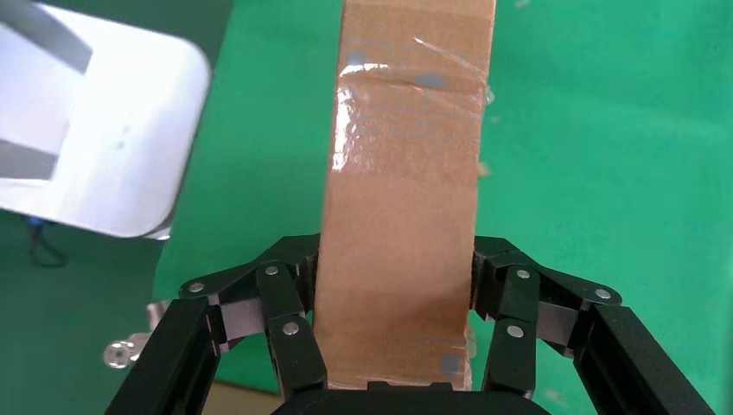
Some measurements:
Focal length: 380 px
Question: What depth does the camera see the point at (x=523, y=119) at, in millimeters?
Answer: around 471 millimeters

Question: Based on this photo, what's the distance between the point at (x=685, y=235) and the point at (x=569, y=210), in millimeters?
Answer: around 139 millimeters

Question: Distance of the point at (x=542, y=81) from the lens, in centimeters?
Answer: around 47.6 centimeters

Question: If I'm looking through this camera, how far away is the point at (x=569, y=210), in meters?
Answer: around 0.451 meters

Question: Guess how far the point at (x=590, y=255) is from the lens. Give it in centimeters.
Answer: around 44.3 centimeters

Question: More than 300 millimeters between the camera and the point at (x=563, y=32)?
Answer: yes

